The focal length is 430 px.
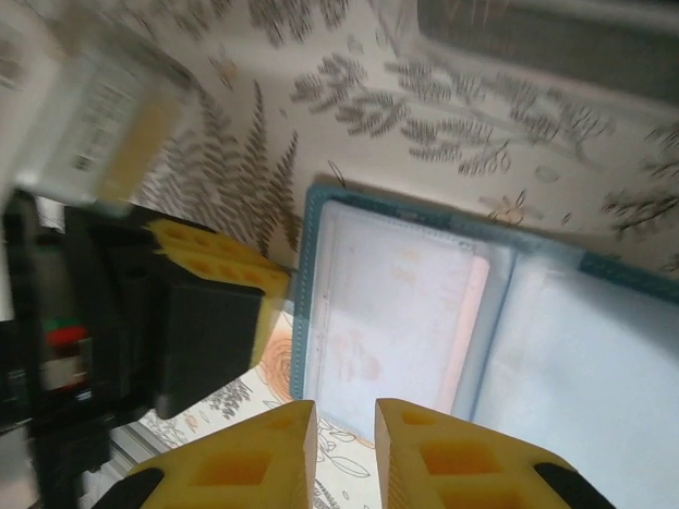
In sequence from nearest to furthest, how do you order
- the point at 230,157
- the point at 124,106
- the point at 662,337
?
the point at 124,106 → the point at 662,337 → the point at 230,157

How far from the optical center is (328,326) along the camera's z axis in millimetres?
183

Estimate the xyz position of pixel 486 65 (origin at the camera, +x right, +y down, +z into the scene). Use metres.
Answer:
(0.045, -0.057, 0.129)

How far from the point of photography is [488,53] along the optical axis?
0.419ft

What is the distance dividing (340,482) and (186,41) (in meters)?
0.22

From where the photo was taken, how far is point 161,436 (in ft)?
0.94

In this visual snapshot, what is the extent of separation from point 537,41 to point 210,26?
133mm

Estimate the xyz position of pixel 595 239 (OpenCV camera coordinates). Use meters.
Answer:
(0.076, -0.005, 0.125)

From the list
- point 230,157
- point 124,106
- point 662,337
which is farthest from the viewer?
point 230,157

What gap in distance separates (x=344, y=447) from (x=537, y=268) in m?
0.12

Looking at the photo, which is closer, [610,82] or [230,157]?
[610,82]

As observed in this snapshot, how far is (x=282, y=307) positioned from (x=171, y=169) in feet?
0.30

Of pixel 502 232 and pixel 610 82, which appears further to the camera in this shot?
pixel 502 232

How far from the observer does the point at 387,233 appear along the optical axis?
160 millimetres

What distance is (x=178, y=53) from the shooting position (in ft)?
0.64

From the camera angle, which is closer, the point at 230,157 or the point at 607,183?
the point at 607,183

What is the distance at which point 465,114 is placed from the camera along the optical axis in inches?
5.34

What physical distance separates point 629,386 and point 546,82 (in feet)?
0.31

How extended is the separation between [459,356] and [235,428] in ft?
0.33

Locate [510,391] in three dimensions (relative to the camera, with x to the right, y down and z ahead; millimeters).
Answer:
(60, 48, 148)

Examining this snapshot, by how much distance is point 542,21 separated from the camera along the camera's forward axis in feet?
0.39

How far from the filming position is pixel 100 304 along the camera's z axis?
0.11 m

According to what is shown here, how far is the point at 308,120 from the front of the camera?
6.57 inches
